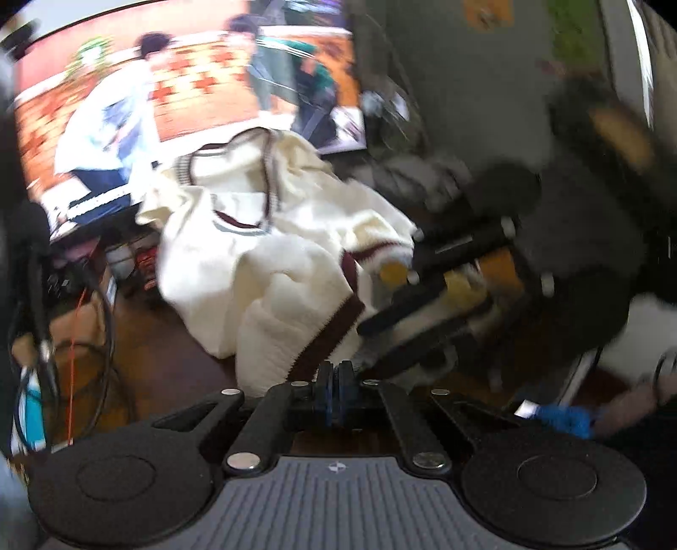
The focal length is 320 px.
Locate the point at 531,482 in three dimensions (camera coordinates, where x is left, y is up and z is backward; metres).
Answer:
(-0.039, -0.037, -0.047)

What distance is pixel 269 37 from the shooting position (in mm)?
387

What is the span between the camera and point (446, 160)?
55.2 centimetres

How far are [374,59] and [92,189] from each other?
0.58 meters

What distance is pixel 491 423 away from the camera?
0.08 metres

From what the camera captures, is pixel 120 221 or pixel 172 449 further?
pixel 120 221

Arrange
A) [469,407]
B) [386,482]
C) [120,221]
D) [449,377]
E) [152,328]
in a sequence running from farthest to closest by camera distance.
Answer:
[120,221], [152,328], [449,377], [469,407], [386,482]

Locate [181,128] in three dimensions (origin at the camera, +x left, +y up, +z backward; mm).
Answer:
(232, 250, -381)

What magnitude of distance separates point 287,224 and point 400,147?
0.36m

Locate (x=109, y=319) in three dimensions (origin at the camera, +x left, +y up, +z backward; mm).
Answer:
(228, -22, -257)

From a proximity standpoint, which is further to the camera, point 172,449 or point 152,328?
point 152,328

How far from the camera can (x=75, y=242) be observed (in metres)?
0.34

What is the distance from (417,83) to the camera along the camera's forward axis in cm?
53.1

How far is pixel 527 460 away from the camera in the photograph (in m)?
0.05

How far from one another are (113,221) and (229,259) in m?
0.21

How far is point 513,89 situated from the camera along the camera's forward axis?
15.40 inches

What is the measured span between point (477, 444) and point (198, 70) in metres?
0.54

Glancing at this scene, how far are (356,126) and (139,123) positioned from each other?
0.39 meters

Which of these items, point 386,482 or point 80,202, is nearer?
point 386,482

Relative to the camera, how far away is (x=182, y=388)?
227 millimetres

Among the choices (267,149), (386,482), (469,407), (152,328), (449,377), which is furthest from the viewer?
(267,149)

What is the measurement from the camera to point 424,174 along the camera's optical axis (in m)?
0.51

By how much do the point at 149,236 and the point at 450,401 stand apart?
1.604ft
